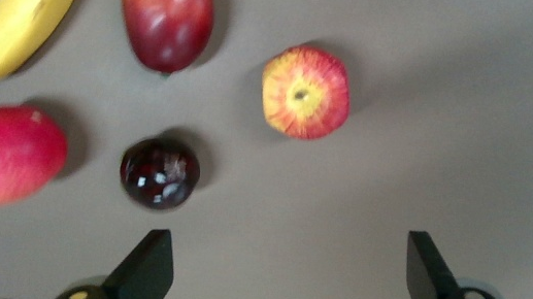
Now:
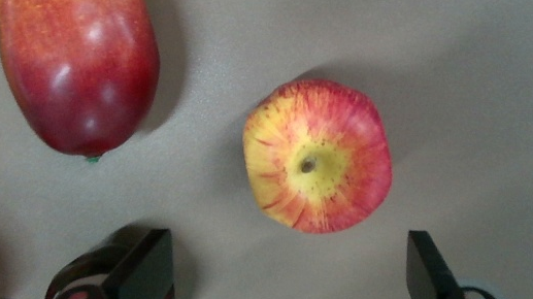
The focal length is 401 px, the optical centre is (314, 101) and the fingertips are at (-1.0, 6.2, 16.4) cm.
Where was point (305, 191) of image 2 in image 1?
[295, 110]
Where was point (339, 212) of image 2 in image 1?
[314, 127]
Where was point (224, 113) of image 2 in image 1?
[248, 61]
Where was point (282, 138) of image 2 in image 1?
[287, 77]
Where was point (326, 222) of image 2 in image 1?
[305, 131]
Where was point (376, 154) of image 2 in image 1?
[340, 94]
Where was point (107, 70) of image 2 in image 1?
[185, 22]
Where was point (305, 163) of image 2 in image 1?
[298, 94]
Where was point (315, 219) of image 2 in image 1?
[299, 128]
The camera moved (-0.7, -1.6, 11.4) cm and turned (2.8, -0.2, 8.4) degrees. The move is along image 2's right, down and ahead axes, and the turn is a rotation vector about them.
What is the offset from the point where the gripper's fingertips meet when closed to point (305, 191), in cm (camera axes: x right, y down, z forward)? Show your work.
Match in image 1: (295, 110)
Lens distortion: small
Without the rotation = (295, 110) rotated by (-2.8, 0.2, -8.4) degrees = (299, 132)
Disparity in y = 132 − 191 = -59 px
Pixels from centre = 132 − 101 = 31 px
Depth = (focal length × move down − pixels from centre × move ahead) ÷ disparity = (401 × (-1.6) − 31 × 11.4) ÷ (-59) = (-641.6 − 353.4) ÷ (-59) = -995 ÷ (-59) = 16.9 cm
Right of the camera = (x − centre x) × depth ÷ focal length = (305 − 314) × 16.9 ÷ 401 = -0.4 cm
Down from the camera = (y − centre y) × depth ÷ focal length = (191 − 101) × 16.9 ÷ 401 = 3.8 cm
From the fingertips = (right, down, depth) − fingertips = (-0.4, 3.8, 16.9) − (-1.0, 6.2, 16.4) = (0.6, -2.4, 0.5) cm
Between the fingers? no
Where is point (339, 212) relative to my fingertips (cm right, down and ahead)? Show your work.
Match in image 1: (314, 127)
Lens distortion: small
Without the rotation = (314, 127) rotated by (-2.8, 0.2, -8.4) degrees = (321, 146)
Disparity in y = 146 − 212 = -66 px
Pixels from centre = 146 − 101 = 45 px
Depth = (focal length × move down − pixels from centre × move ahead) ÷ disparity = (401 × (-1.6) − 45 × 11.4) ÷ (-66) = (-641.6 − 513) ÷ (-66) = -1154.6 ÷ (-66) = 17.5 cm
Right of the camera = (x − centre x) × depth ÷ focal length = (339 − 314) × 17.5 ÷ 401 = 1.1 cm
Down from the camera = (y − centre y) × depth ÷ focal length = (212 − 101) × 17.5 ÷ 401 = 4.8 cm
From the fingertips = (right, down, depth) − fingertips = (1.1, 4.8, 17.5) − (-1.0, 6.2, 16.4) = (2.1, -1.4, 1.1) cm
Between the fingers? maybe
